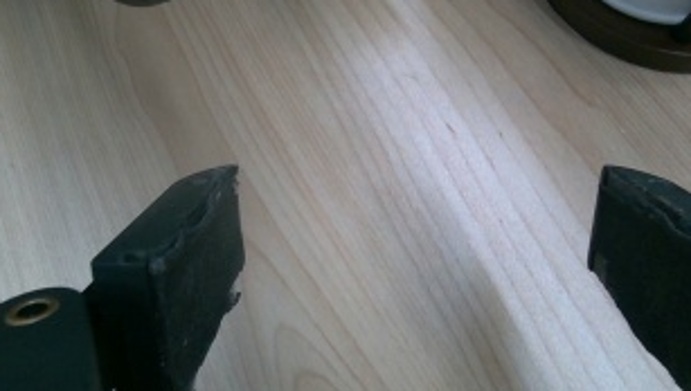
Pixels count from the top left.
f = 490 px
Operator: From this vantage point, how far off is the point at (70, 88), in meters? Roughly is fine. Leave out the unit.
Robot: 0.19
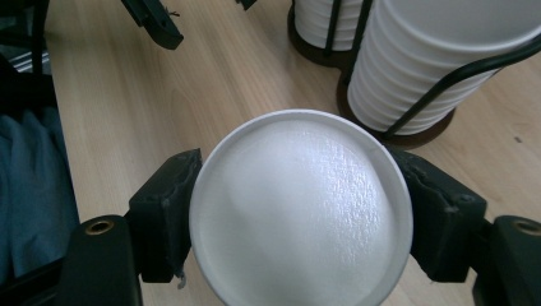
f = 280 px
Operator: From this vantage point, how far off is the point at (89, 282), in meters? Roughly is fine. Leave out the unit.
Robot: 0.05
